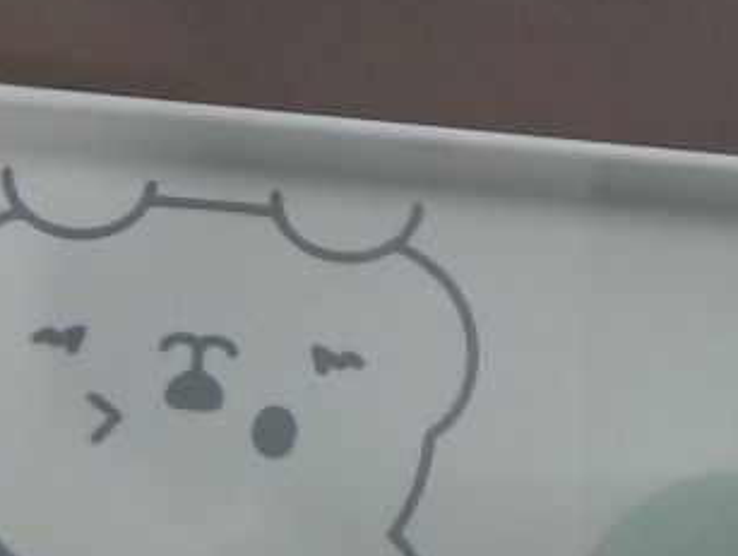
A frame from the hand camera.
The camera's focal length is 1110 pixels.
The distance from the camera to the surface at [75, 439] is 21.1 cm.
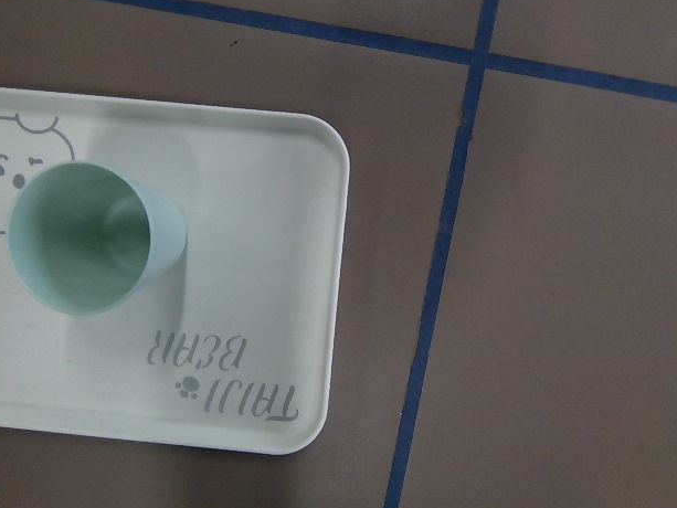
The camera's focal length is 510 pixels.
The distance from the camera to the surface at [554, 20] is 32.8 cm.
